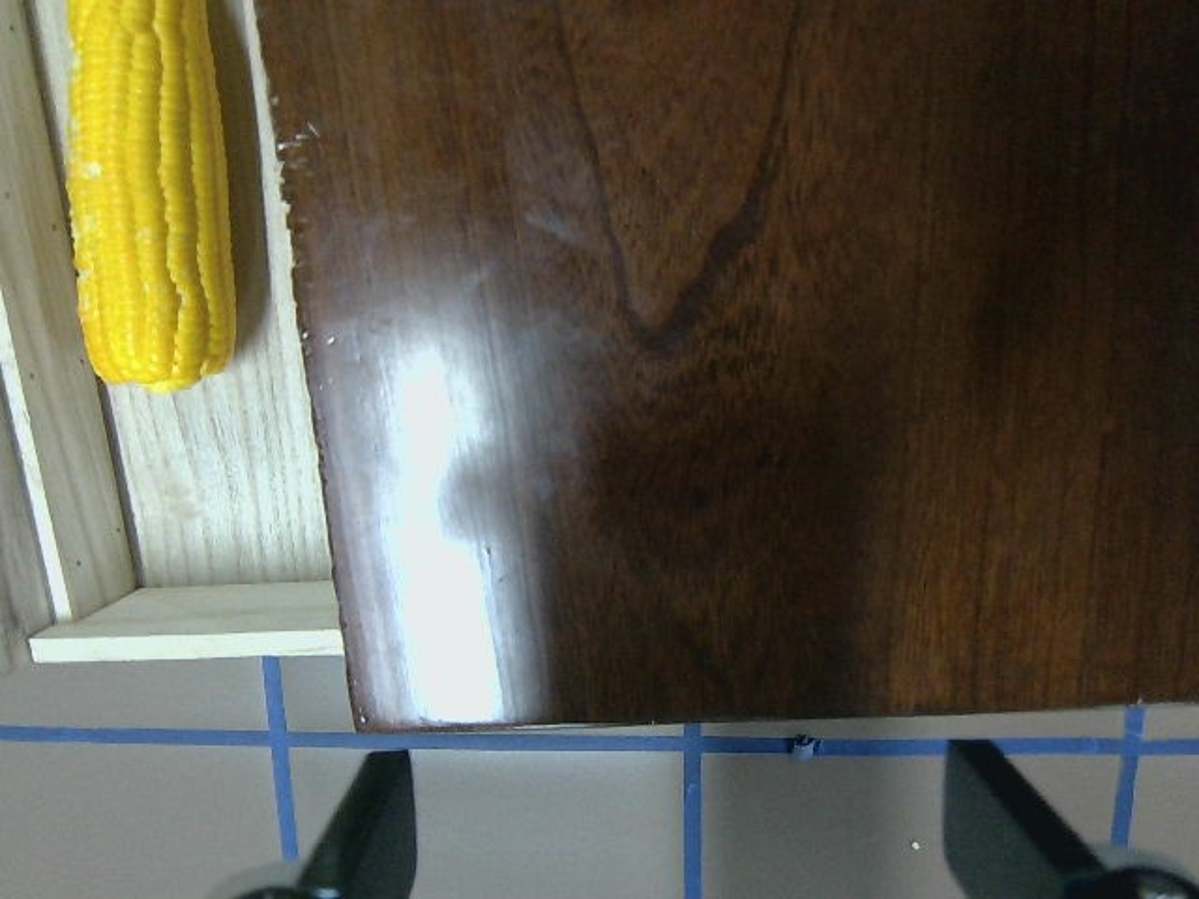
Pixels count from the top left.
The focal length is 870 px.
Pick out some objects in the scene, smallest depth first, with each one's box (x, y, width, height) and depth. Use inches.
dark brown wooden board: [259, 0, 940, 730], 9.4 in
yellow corn cob: [67, 0, 169, 391], 11.1 in
light wooden box: [0, 0, 341, 661], 14.1 in

